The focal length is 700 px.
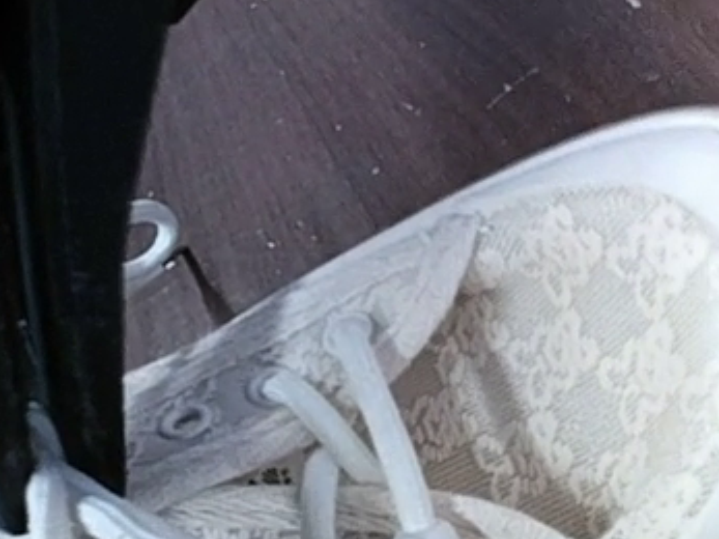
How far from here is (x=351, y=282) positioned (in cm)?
12.2

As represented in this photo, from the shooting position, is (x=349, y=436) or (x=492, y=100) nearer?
(x=349, y=436)

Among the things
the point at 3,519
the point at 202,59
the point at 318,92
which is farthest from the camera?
the point at 202,59

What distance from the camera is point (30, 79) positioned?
71mm

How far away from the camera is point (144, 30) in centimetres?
7.9

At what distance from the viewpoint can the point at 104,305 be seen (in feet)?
0.26

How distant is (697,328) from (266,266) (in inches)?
5.03

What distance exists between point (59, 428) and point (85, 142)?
0.118 ft

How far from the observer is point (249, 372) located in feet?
0.38

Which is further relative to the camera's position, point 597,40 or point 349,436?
point 597,40

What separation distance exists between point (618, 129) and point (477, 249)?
3.2 centimetres

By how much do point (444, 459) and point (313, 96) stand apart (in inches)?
5.51

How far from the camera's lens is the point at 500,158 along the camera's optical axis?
0.18 meters

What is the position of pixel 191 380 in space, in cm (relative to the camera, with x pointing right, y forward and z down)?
(-2.8, 11.7, 1.9)

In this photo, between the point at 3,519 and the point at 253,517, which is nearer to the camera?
the point at 3,519

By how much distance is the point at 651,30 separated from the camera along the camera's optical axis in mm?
173

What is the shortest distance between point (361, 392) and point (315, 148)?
0.12 metres

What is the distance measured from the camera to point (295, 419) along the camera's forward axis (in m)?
0.11

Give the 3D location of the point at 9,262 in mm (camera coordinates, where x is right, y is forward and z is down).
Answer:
(-43, 79, -1)

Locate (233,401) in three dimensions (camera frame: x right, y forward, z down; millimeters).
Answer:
(-20, 112, 22)

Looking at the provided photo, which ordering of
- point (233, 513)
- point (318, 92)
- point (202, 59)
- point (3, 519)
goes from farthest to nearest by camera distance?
point (202, 59) > point (318, 92) > point (233, 513) > point (3, 519)

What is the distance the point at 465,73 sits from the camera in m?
0.20

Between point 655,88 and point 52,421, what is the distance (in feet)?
0.52
